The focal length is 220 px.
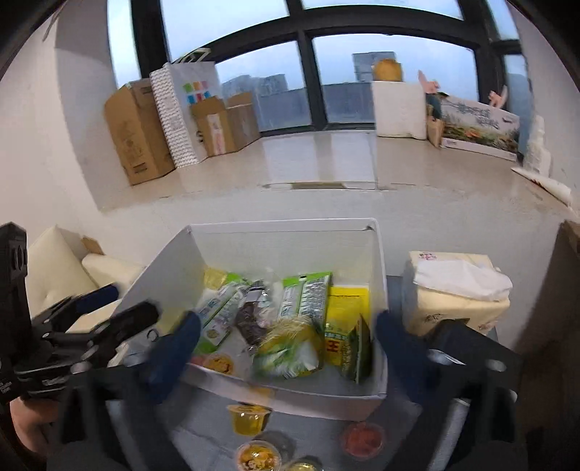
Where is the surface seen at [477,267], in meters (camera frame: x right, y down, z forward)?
(0.201, 0.017, 0.169)

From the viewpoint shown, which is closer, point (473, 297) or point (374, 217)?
point (473, 297)

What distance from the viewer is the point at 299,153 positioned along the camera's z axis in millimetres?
513

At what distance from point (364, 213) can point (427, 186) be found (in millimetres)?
116

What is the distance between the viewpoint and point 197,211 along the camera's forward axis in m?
0.454

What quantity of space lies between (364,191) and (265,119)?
702 mm

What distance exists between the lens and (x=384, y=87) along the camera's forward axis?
45.4 centimetres

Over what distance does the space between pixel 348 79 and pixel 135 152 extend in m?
0.826

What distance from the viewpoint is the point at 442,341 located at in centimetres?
16.3

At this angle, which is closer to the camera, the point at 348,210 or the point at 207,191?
the point at 348,210

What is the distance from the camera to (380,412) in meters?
0.176

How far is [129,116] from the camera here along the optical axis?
51.7 centimetres

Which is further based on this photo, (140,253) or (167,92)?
(140,253)

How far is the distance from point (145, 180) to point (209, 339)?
71.2 centimetres

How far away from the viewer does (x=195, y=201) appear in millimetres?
439

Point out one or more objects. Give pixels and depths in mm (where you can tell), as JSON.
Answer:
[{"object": "yellow jelly cup", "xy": [249, 419], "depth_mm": 177}, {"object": "red jelly cup", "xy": [363, 437]}]

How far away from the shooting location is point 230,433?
0.601ft

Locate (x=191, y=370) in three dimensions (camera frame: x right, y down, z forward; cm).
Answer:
(-8.0, 10.0, 15.6)
